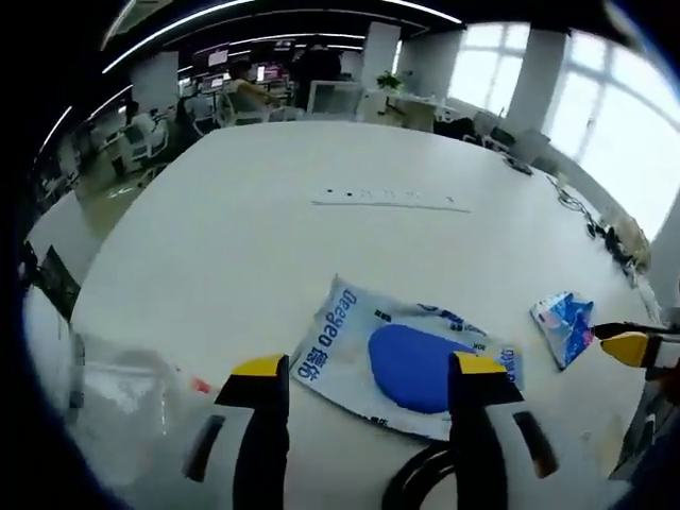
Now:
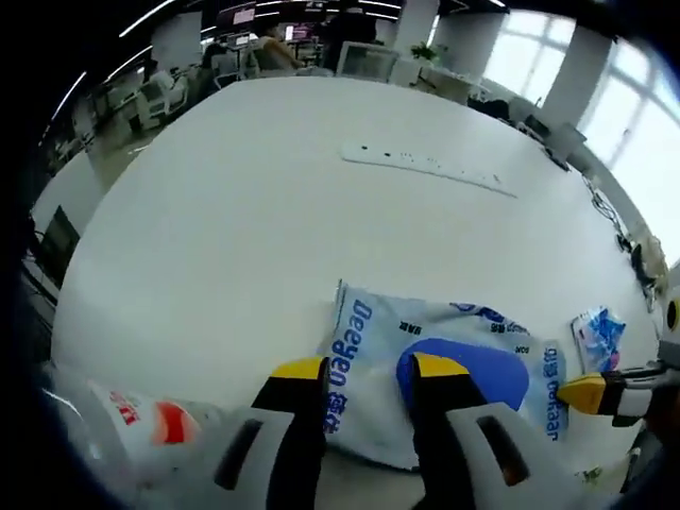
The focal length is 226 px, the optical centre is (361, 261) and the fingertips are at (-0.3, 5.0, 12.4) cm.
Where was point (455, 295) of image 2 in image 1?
[420, 300]
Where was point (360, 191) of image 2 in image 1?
[330, 228]
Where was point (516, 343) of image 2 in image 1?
[474, 341]
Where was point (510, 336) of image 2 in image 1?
[467, 334]
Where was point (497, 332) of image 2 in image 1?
[456, 330]
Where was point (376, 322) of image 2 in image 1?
[358, 307]
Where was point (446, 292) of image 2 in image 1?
[413, 296]
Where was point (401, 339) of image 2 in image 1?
[374, 322]
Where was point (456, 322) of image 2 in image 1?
[422, 318]
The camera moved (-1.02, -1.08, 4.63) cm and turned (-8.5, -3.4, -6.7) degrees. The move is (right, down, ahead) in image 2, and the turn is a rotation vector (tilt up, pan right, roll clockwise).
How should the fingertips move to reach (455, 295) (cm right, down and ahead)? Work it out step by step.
Same point in image 1: (420, 300)
Lens distortion: too large to triangulate
Estimated depth ~ 18.2 cm
Right of the camera ~ 8.1 cm
Down from the camera ~ 2.9 cm
Offset = (right, down, depth) - fingertips = (8.1, 2.9, 18.2) - (-0.3, 5.0, 12.4) = (8.4, -2.1, 5.8) cm
Between the fingers? no
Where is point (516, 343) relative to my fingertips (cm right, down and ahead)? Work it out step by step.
Same point in image 1: (474, 341)
Lens distortion: too large to triangulate
Estimated depth ~ 15.1 cm
Right of the camera ~ 13.4 cm
Down from the camera ~ 7.1 cm
Offset = (right, down, depth) - fingertips = (13.4, 7.1, 15.1) - (-0.3, 5.0, 12.4) = (13.7, 2.1, 2.7) cm
Between the fingers? no
